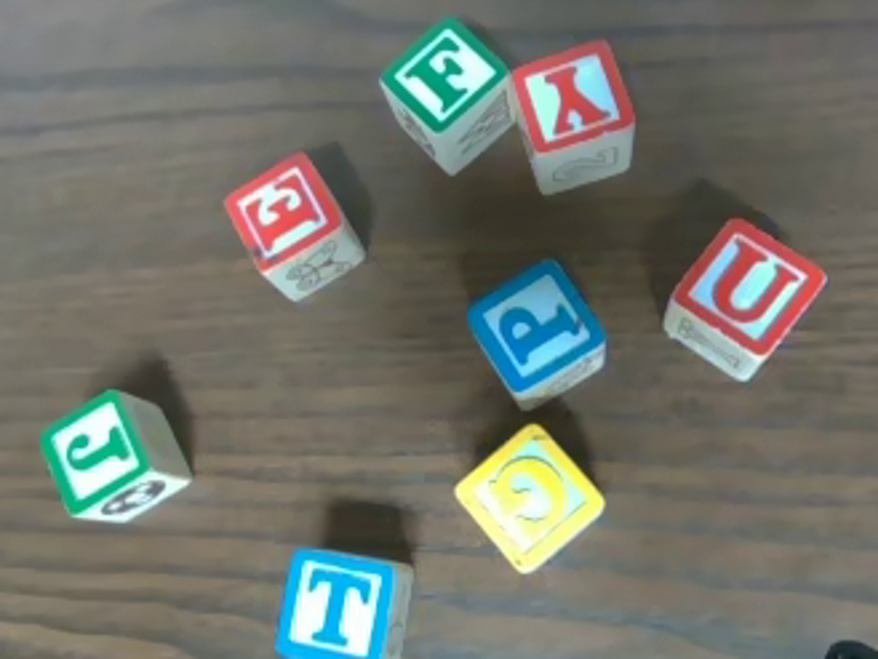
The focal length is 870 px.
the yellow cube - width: 29 mm
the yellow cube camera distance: 233 mm
